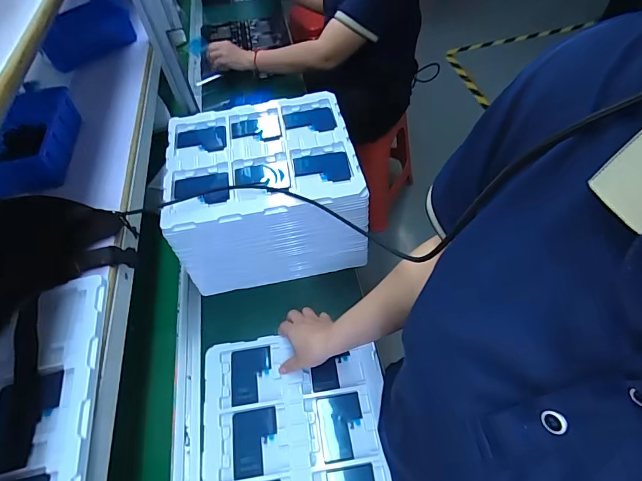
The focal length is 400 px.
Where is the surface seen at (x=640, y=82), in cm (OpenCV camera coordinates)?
(15.2, -7.5, 19.1)

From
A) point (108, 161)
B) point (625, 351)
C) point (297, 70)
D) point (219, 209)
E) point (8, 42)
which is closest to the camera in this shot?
point (625, 351)

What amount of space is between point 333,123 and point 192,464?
595 millimetres

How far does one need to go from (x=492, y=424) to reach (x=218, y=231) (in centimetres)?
48.0

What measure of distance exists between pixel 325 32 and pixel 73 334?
0.901 metres

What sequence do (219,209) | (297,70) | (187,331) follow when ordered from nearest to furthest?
(219,209) < (187,331) < (297,70)

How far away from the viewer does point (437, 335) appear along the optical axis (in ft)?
0.951

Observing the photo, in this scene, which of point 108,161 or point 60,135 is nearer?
point 60,135

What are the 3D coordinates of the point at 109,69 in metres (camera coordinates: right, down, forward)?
(-0.453, -0.368, 0.860)

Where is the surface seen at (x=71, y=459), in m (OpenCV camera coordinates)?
(-0.234, 0.206, 0.377)

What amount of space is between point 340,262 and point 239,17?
103.9 cm

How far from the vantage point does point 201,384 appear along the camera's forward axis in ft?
2.136

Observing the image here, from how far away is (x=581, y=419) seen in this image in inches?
7.65

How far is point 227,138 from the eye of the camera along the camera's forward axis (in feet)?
2.359

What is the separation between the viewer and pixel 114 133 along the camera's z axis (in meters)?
0.917

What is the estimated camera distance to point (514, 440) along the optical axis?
22.5 cm

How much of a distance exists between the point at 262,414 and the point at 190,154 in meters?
0.451

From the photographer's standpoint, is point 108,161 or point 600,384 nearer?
point 600,384

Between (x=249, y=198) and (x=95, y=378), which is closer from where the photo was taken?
(x=95, y=378)

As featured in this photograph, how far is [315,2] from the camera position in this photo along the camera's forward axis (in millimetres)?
1455

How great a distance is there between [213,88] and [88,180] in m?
0.427

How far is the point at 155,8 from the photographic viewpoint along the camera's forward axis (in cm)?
84.0

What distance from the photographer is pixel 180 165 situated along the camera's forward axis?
689 millimetres
